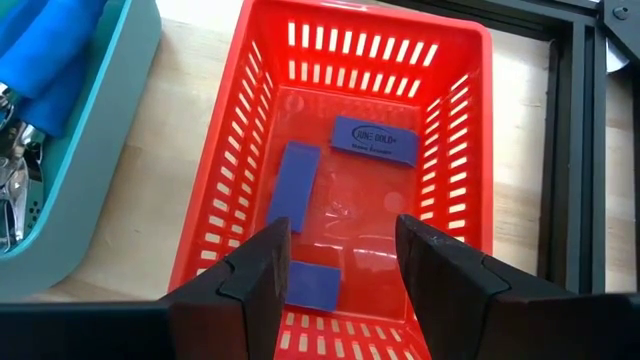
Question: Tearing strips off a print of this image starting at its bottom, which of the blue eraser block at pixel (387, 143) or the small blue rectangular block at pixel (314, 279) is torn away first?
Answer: the small blue rectangular block

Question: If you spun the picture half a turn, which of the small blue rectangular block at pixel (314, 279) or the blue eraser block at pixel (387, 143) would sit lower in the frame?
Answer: the blue eraser block

